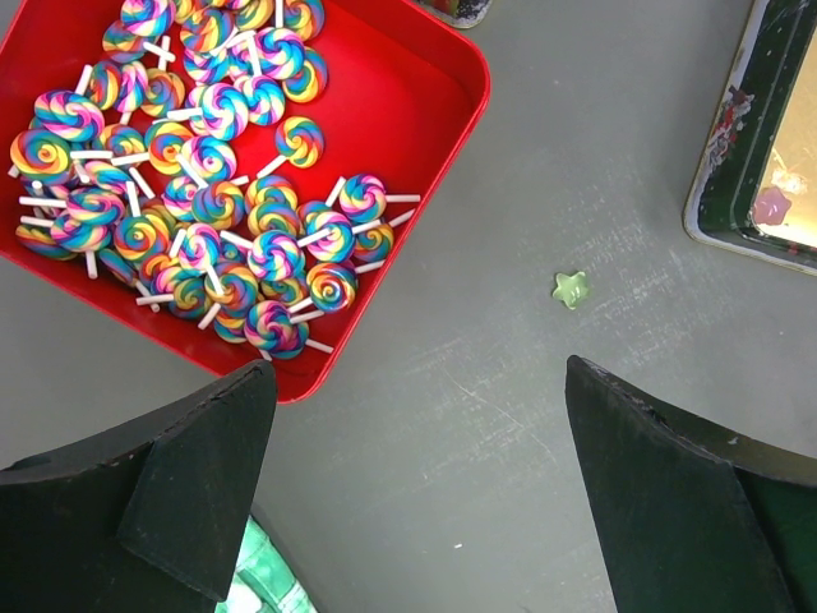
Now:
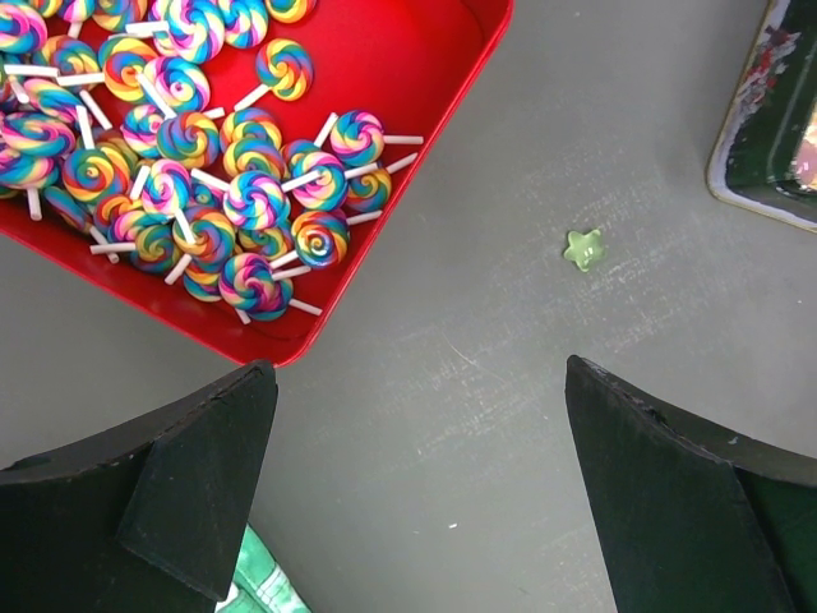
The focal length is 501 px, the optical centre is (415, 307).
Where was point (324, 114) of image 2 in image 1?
[334, 178]
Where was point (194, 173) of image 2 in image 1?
[223, 233]
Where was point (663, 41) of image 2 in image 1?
[635, 102]
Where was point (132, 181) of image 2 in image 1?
[171, 242]
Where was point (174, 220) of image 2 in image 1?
[206, 274]
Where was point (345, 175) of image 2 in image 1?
[352, 231]
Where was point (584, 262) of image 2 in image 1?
[571, 301]
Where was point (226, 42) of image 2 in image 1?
[250, 121]
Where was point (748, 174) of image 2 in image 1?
[716, 220]
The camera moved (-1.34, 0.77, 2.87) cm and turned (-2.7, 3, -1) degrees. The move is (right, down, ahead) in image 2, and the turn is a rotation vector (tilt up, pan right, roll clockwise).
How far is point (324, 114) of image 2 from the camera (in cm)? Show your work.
In image 1: (334, 178)
Lens distortion: small
Corrected for the turn = (334, 178) rotated by (2.7, -3, 1) degrees = (308, 149)
Disparity in y = 149 - 114 = 35 px
Pixels from centre = 149 - 307 = -158 px
Depth = (focal length * move down - pixels from centre * move ahead) / disparity = (501 * 0.77 - (-158) * 2.87) / 35 = (385.77 - (-453.46)) / 35 = 839.23 / 35 = 24.0 cm
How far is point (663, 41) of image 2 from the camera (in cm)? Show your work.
In image 1: (635, 102)
Lens distortion: small
Corrected for the turn = (635, 102) rotated by (2.7, -3, 1) degrees = (612, 82)
Disparity in x = 612 - 663 = -51 px
Pixels from centre = 612 - 415 = 197 px
Depth = (focal length * move right - pixels from centre * move ahead) / disparity = (501 * (-1.34) - 197 * 2.87) / (-51) = (-671.34 - 565.39) / (-51) = -1236.73 / (-51) = 24.2 cm
